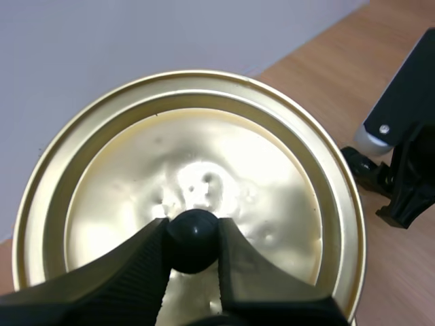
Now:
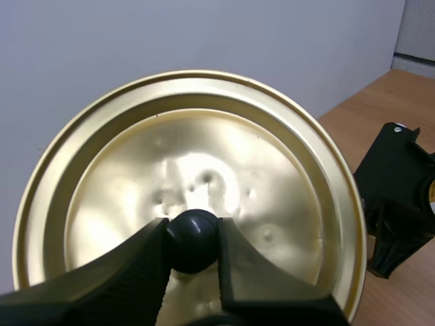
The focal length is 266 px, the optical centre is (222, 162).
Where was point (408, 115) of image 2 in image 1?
[417, 36]
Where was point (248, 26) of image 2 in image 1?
out of view
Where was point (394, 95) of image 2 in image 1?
[402, 11]
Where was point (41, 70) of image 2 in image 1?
out of view
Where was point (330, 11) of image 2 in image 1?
out of view
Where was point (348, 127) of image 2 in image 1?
[347, 49]
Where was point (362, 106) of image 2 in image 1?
[364, 25]
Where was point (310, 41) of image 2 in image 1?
out of view
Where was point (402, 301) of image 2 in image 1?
[399, 242]
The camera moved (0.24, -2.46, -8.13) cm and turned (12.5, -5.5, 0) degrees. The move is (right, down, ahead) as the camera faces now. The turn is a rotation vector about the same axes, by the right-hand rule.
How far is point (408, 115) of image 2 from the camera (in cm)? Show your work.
Match in image 1: (417, 36)
Lens distortion: small
With the camera's turn undone = (417, 36) rotated by (-12.5, 5.5, 0) degrees = (442, 95)
Shift in x = 442 − 408 = 34 px
Pixels from centre = 442 − 222 = 220 px
Depth = (focal length × move right − pixels from centre × move ahead) / shift = (266 × 0.24 − 220 × (-8.13)) / 34 = (63.84 − (-1788.6)) / 34 = 1852.44 / 34 = 54.5 cm
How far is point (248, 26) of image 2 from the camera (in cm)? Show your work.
Match in image 1: out of view, so can't triangulate
Depth ≈ 39.3 cm
